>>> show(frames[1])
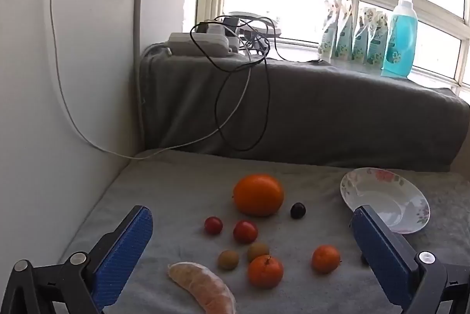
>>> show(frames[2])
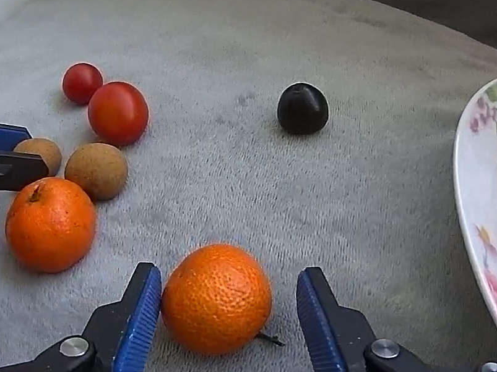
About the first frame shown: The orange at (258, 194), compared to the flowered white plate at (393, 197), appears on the left side in the image.
